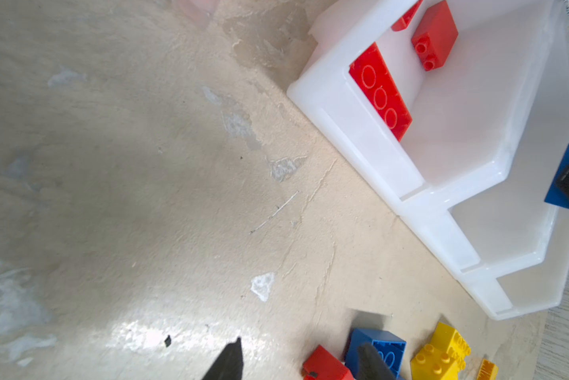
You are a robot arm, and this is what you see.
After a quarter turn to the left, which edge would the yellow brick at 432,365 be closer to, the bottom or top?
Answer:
top
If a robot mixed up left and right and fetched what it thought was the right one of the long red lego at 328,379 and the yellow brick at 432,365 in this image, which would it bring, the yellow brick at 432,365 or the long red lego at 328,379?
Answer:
the long red lego
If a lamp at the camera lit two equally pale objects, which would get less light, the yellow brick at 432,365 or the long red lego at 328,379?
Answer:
the yellow brick
